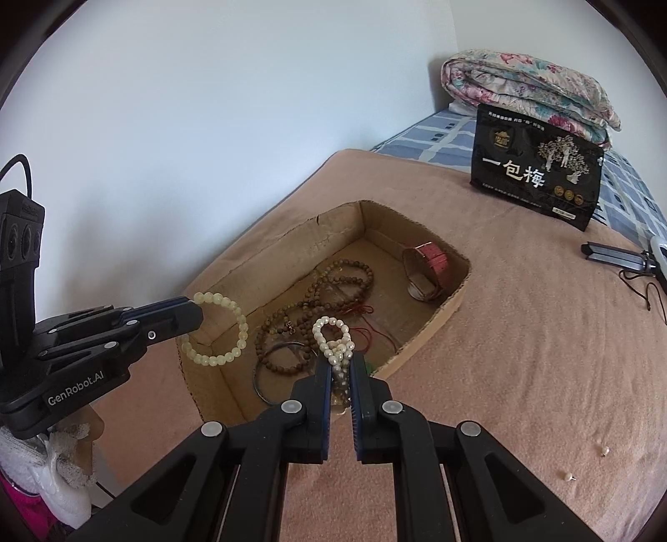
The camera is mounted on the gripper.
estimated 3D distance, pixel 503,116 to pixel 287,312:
17 inches
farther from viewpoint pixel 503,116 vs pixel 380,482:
pixel 503,116
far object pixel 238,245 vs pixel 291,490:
pixel 238,245
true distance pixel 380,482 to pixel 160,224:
16 inches
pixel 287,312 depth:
11 inches
